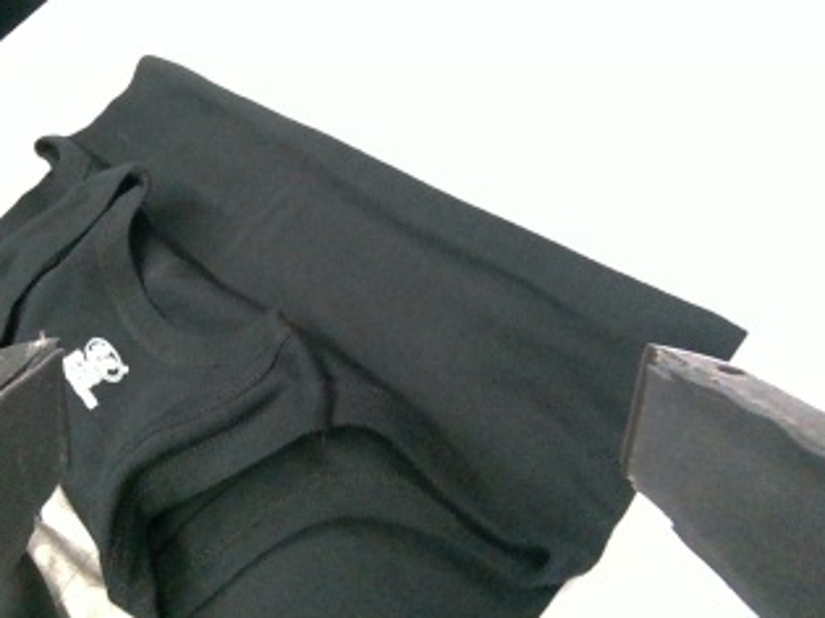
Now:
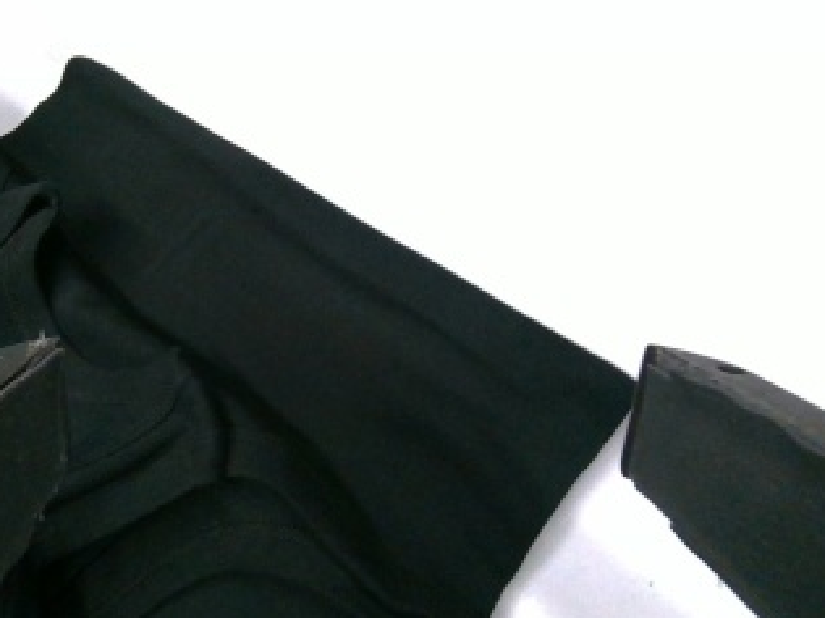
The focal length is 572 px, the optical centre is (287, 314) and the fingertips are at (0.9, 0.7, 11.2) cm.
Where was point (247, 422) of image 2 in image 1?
[348, 376]
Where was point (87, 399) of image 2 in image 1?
[181, 363]
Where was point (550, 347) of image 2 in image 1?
[645, 298]
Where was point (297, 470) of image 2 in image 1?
[399, 419]
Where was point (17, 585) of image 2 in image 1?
[130, 530]
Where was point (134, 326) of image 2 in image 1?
[227, 294]
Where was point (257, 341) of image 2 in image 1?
[347, 305]
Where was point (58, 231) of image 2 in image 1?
[143, 211]
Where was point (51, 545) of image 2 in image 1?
[161, 494]
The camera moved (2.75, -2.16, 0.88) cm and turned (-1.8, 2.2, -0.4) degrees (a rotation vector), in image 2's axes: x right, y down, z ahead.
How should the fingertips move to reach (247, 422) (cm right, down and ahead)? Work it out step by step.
Match in image 1: (348, 376)
Lens distortion: small
With the camera's turn undone = (348, 376) rotated by (1.8, -2.2, 0.4) degrees = (325, 358)
Parallax in x = 325 - 247 = 78 px
Pixels from centre = 325 - 287 = 38 px
Depth = (focal length · move right - pixels from centre · move ahead) / parallax = (572 · 2.75 - 38 · 0.88) / 78 = (1573 - 33.44) / 78 = 1539.56 / 78 = 19.7 cm
Right of the camera = (x - centre x) · depth / focal length = (247 - 287) · 19.7 / 572 = -1.4 cm
Down from the camera = (y - centre y) · depth / focal length = (422 - 314) · 19.7 / 572 = 3.7 cm
Offset = (right, down, depth) - fingertips = (-1.4, 3.7, 19.7) - (0.9, 0.7, 11.2) = (-2.3, 3.0, 8.5) cm
Between the fingers? no
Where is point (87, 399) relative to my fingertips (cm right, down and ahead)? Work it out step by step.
Match in image 1: (181, 363)
Lens distortion: small
With the camera's turn undone = (181, 363) rotated by (1.8, -2.2, 0.4) degrees = (158, 344)
Parallax in x = 158 - 87 = 71 px
Pixels from centre = 158 - 287 = -129 px
Depth = (focal length · move right - pixels from centre · move ahead) / parallax = (572 · 2.75 - (-129) · 0.88) / 71 = (1573 - (-113.52)) / 71 = 1686.52 / 71 = 23.8 cm
Right of the camera = (x - centre x) · depth / focal length = (87 - 287) · 23.8 / 572 = -8.3 cm
Down from the camera = (y - centre y) · depth / focal length = (399 - 314) · 23.8 / 572 = 3.5 cm
Offset = (right, down, depth) - fingertips = (-8.3, 3.5, 23.8) - (0.9, 0.7, 11.2) = (-9.2, 2.8, 12.6) cm
Between the fingers? no
